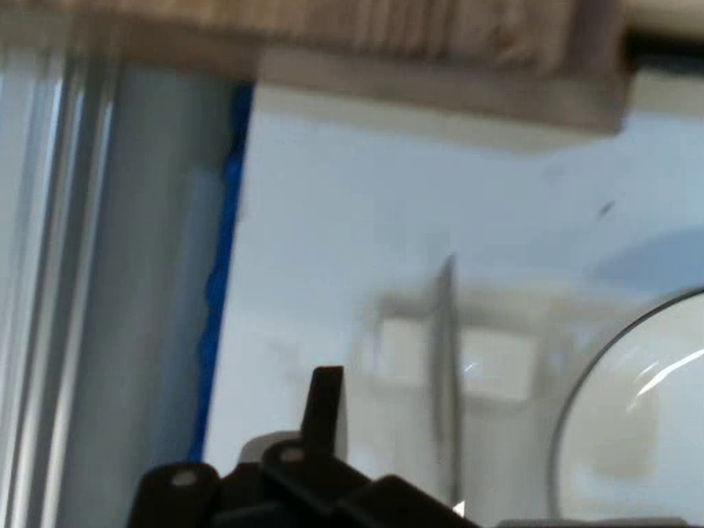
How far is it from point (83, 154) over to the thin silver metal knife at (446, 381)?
10.2 inches

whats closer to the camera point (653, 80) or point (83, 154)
Point (653, 80)

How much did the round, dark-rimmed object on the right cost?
Can't tell from the photo.

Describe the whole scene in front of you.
A white surface with blue tape along its left edge fills most of the view, with a blurry wooden object across the top and silvery metal rails at the far left. A thin grey blade-like object stands out near the middle, and part of a shiny, round, pale object with a dark rim is at the right. Black gripper parts show at the bottom.

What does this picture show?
It shows a blurry wrist-camera view of a white work surface with a wooden object above, a thin grey object in the middle, a round pale object at the right and black gripper parts below.

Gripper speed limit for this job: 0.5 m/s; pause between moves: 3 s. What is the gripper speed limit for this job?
The gripper speed limit is 0.5 m/s.

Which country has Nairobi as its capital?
Kenya

